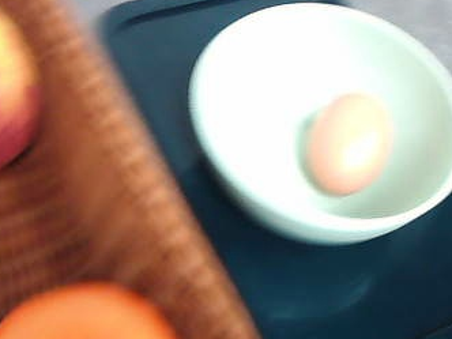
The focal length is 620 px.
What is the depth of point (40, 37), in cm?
30.1
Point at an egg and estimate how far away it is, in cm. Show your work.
Position in the image: (351, 132)
Edges: (332, 194), (365, 93)
Size in the image = √((365 − 332)² + (194 − 93)²) = 106 px
Actual size ≈ 6.2 cm
Depth = focal length × actual size / size in the image = 620 × 6.2 / 106 = 36.3 cm
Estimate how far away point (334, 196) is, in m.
0.350
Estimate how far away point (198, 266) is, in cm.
25.1
